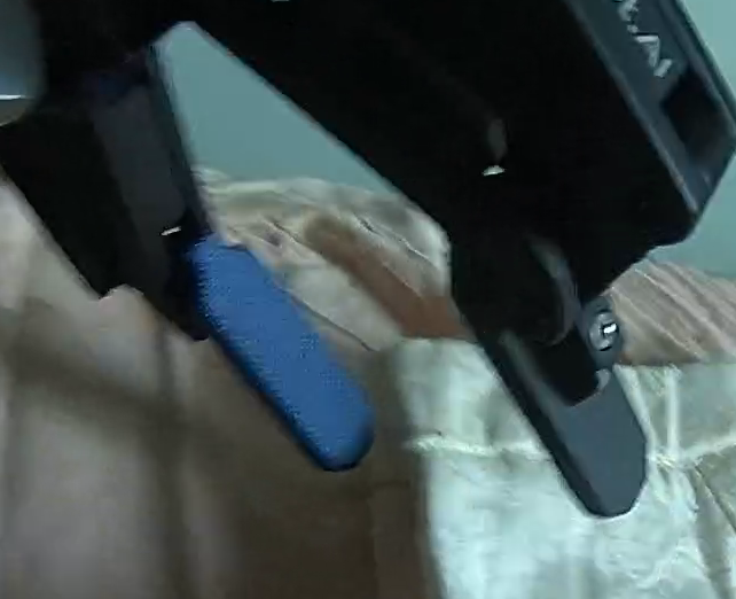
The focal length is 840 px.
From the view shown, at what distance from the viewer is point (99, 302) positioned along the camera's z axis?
25.1 centimetres

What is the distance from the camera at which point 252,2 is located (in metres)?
0.117

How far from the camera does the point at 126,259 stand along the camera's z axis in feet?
0.534

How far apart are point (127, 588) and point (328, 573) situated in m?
0.048

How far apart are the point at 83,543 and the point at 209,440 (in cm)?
4.8

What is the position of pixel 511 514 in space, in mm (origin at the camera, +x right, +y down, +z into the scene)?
(34, 52, 200)

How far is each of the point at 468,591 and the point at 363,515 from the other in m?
0.044

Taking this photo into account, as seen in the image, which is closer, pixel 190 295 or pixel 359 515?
pixel 190 295

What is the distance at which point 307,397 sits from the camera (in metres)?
0.183

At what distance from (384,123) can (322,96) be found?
1.1cm

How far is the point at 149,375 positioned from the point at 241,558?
64mm

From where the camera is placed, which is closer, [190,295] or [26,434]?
[190,295]

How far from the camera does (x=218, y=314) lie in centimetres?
17.2

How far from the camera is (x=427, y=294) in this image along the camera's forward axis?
0.962 ft

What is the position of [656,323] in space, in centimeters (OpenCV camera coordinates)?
(12.0, 0.8, 34.6)

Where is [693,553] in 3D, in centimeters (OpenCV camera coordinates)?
(9.1, 7.0, 22.1)

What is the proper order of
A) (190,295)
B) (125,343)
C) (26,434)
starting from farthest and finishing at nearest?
(125,343) → (26,434) → (190,295)

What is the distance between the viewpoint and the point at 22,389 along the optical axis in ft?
0.694

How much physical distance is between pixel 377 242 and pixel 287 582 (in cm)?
15.4

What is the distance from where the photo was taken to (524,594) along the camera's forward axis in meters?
0.184

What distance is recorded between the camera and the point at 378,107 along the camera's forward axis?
0.372ft

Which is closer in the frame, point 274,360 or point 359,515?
point 274,360

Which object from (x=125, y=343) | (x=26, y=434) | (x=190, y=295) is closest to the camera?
(x=190, y=295)
